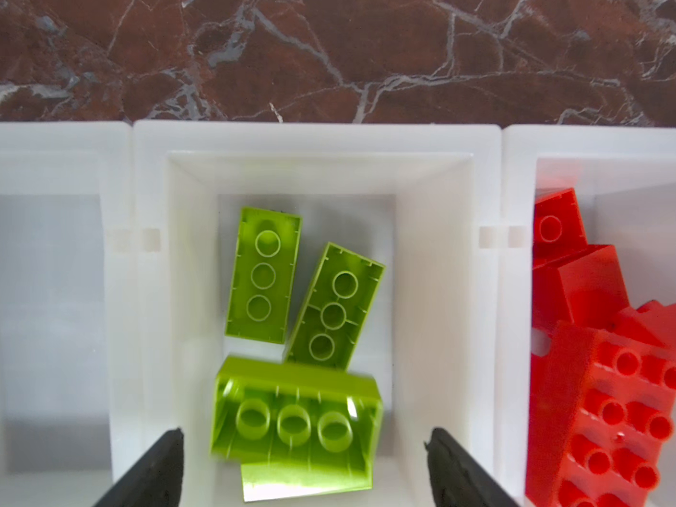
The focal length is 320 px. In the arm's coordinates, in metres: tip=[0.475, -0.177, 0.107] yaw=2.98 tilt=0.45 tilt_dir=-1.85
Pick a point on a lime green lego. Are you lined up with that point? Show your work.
Lime green lego: at (269, 229)
Spot straight below the gripper: (295, 388)
Gap right in the picture ~ -0.012 m
Gap up in the picture ~ 0.067 m
Picture right, in the arm's axes = (cos(yaw), sin(yaw)) = (cos(2.98), sin(2.98)) = (-0.987, 0.161)
Picture up, in the arm's axes = (-sin(yaw), cos(yaw)) = (-0.161, -0.987)
Move = gap right * picture right + gap up * picture up = -0.012 * (-0.987, 0.161) + 0.067 * (-0.161, -0.987) = (0.001, -0.068) m
Target = tip + move = (0.475, -0.177) + (0.001, -0.068) = (0.476, -0.245) m
Length of the move = sqrt(0.001**2 + (-0.068)**2) = 0.068 m
Lined up (within 0.02 m)? 0.068 >= 0.02, so no
